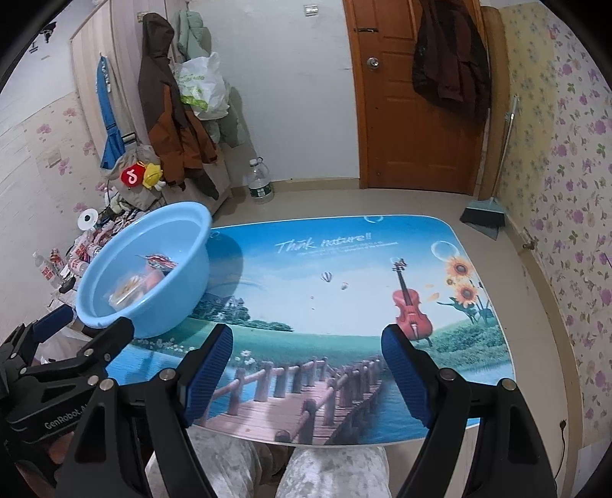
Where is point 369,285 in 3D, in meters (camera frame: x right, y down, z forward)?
(0.082, 0.030, 0.298)

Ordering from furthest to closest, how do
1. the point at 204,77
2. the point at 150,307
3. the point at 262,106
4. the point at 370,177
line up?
the point at 370,177 → the point at 262,106 → the point at 204,77 → the point at 150,307

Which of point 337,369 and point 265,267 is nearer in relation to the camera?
point 337,369

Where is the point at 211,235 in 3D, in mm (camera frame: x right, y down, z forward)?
(-190, -56, 440)

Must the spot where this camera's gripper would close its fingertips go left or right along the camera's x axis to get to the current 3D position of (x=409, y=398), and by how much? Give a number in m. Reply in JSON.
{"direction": "right", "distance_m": 0.040}

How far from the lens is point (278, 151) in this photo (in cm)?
150.2

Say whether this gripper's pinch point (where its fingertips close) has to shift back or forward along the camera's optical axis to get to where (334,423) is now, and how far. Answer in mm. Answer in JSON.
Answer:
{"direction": "forward", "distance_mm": 50}

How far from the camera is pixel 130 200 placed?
0.862 meters

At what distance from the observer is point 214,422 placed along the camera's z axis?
18.6cm

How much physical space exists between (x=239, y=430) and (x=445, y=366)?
221mm

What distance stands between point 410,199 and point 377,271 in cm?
135.5

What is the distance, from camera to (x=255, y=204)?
163.8cm

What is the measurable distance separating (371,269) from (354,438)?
220mm

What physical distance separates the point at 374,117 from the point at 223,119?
2.980 ft

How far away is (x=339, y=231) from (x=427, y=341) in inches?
9.14

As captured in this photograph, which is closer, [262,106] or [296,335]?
[296,335]

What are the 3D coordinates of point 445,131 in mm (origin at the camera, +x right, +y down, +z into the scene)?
(905, -852, 1154)

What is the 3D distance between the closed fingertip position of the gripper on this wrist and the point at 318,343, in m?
0.130

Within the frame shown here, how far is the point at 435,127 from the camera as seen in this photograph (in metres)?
1.153

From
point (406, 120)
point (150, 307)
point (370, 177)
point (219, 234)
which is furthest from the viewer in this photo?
point (370, 177)

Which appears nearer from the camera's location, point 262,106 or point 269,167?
point 262,106

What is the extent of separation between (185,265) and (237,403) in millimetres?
155

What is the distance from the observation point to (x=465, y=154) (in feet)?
3.993

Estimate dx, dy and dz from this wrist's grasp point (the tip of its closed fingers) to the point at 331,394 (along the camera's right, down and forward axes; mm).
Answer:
(22, 92, 73)

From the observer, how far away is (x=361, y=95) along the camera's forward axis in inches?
44.54

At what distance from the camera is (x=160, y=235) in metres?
0.371

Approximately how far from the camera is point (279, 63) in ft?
3.421
